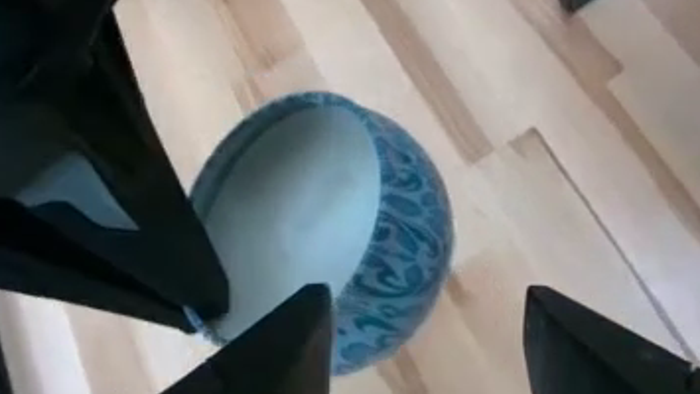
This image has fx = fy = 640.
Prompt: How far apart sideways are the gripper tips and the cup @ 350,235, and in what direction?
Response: About 0.6 in to the left, I think.

